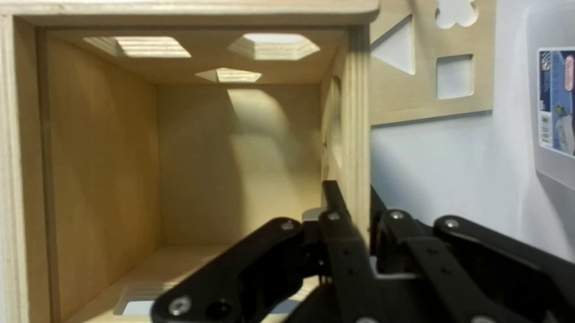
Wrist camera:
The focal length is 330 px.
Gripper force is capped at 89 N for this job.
Looking at this photo, what's the depth of the box at x=360, y=134 (cm)? No need to be exact. Roughly 14 cm.
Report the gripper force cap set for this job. 89 N
Guess how far pixel x=184, y=61 is from the lens. [cm] No need to be exact. 18 cm from the camera.
How far off is pixel x=536, y=186 from whoever took this picture (cm)? No need to be exact. The depth is 32 cm.
Give me the depth of pixel x=65, y=206. [cm] No need to be exact. Looks like 15 cm.
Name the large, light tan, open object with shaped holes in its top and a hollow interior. A wooden shape-sorter box
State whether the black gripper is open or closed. Closed on the panel edge
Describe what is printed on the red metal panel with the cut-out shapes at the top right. The panel with the cut-out shapes is light tan and looks like wood, not red metal.
